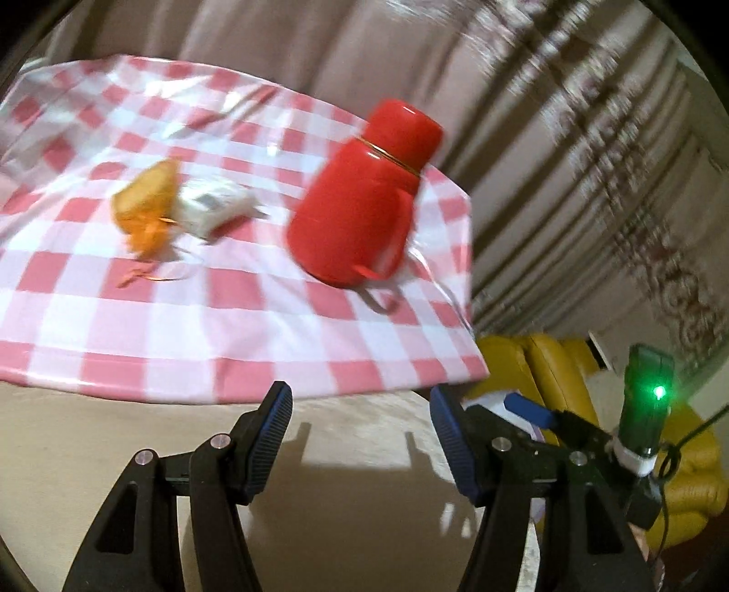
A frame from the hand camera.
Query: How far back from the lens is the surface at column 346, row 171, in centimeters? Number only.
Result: 26.7
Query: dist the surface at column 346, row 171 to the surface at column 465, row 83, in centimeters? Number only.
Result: 46.3
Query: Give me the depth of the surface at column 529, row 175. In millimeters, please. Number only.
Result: 639
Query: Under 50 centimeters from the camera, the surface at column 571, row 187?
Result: no
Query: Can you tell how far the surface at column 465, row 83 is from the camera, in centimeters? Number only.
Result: 42.6
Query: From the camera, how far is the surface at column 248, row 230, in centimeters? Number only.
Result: 33.2
